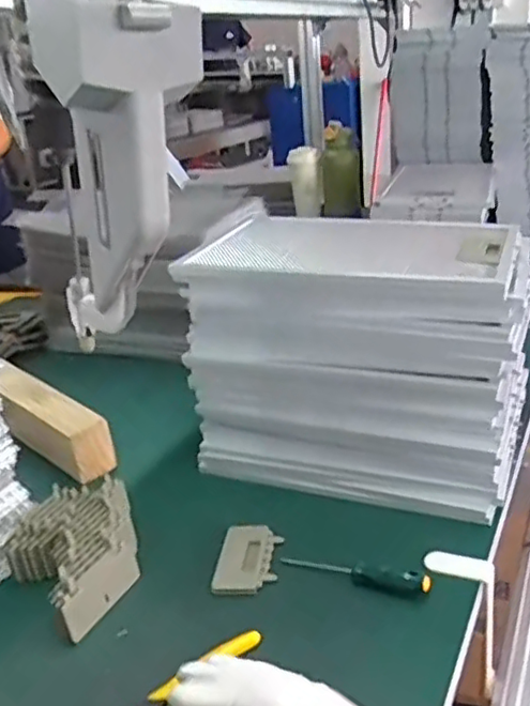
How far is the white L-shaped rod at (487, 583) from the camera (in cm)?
65.4
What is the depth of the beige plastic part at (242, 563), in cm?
64.6
